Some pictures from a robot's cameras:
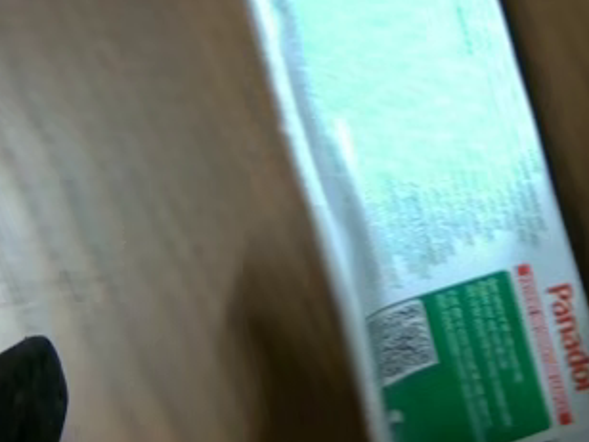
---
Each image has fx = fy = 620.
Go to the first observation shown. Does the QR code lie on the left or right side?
right
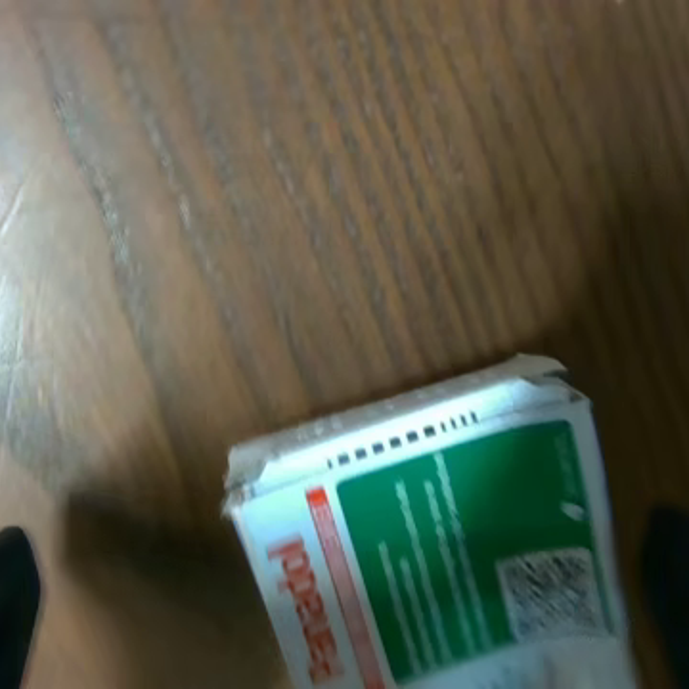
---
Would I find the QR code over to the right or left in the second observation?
right
